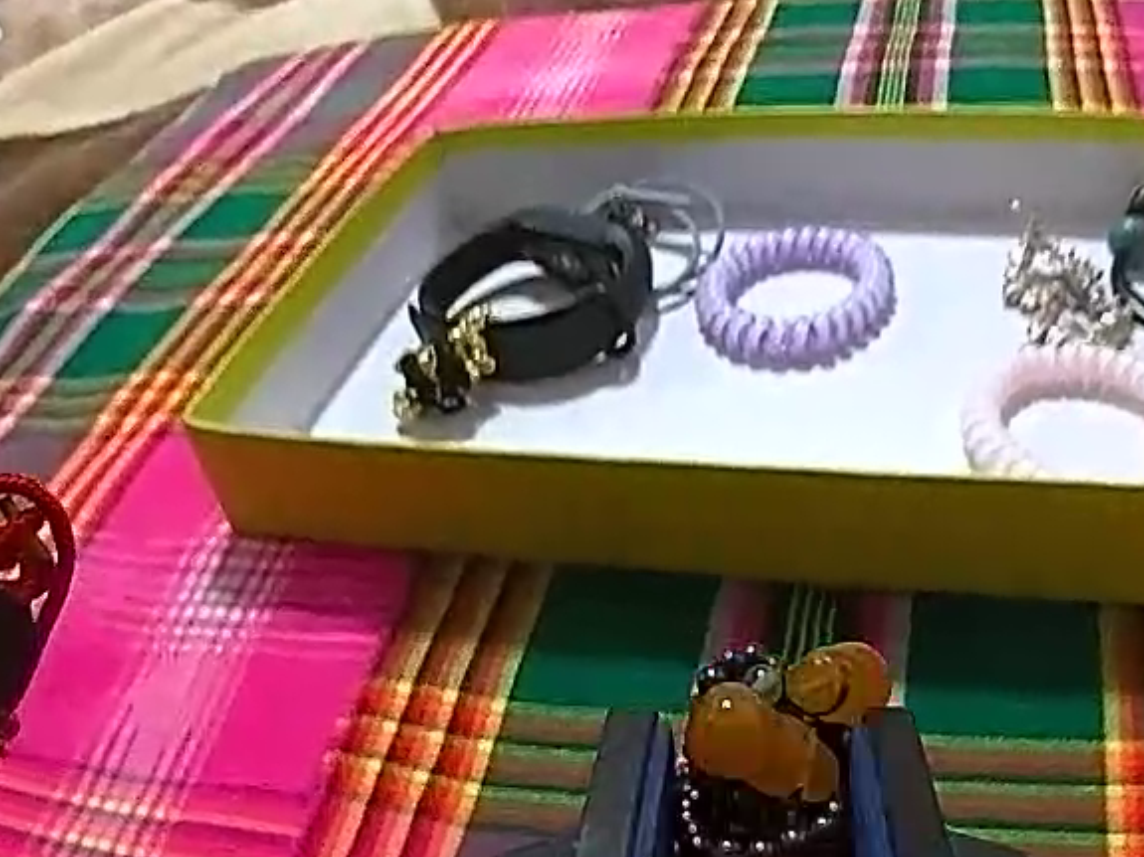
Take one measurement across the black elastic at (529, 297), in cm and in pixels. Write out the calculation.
Real size ≈ 6.4 cm
Edge pixels: (416, 336), (651, 257)
Apparent size = √((651 - 416)² + (336 - 257)²) = 248 px
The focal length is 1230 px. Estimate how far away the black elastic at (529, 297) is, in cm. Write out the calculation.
Depth = focal length · real size / apparent size = 1230 · 6.4 / 248 = 31.7 cm
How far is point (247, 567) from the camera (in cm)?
26.8
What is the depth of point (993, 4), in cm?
47.9
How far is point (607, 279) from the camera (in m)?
0.321
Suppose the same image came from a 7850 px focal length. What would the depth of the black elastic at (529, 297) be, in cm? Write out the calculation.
Depth = focal length · real size / apparent size = 7850 · 6.4 / 248 = 202.6 cm
